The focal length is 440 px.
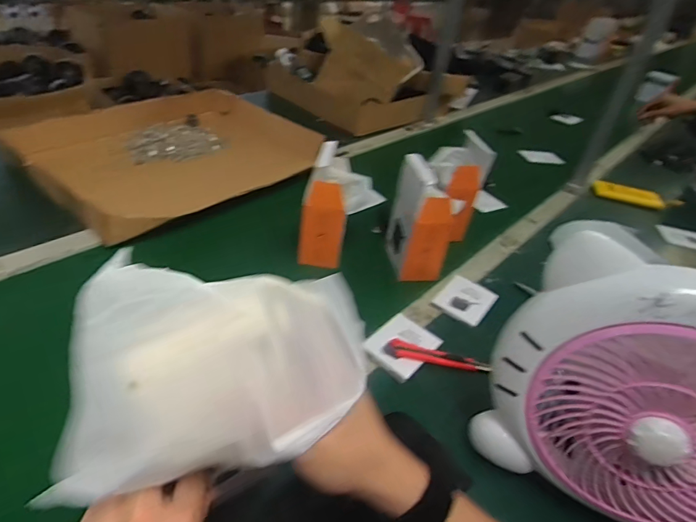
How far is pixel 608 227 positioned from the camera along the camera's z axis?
0.829 m

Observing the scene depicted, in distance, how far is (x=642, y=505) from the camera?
395mm

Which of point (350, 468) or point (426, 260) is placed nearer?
point (350, 468)

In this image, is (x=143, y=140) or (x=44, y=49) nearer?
(x=143, y=140)

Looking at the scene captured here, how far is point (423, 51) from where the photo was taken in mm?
1259

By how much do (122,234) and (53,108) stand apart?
1.264 meters

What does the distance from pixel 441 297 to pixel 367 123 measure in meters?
0.687

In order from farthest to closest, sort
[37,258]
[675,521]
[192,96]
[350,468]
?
[192,96], [37,258], [675,521], [350,468]

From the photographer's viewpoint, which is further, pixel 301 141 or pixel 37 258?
pixel 301 141

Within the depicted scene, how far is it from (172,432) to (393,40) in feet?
4.067

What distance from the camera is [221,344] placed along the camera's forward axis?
0.774 feet

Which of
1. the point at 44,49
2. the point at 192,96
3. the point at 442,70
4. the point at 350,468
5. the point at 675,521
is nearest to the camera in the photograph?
the point at 350,468

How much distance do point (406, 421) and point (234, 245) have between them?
0.529 metres

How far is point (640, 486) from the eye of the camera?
38.8cm

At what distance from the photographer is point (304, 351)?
26.2 cm

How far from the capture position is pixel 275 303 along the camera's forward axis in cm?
26.5

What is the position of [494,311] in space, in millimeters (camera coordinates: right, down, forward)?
(221, 77, 688)

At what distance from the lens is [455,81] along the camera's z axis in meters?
1.397

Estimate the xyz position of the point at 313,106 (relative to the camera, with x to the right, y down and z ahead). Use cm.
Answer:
(-10.0, -44.1, 126.2)

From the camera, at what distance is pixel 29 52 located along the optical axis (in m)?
1.765

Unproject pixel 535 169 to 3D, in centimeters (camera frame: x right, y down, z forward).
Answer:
(57.1, -27.9, 139.9)

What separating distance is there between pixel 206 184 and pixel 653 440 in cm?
96.3

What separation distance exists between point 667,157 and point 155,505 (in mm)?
1667
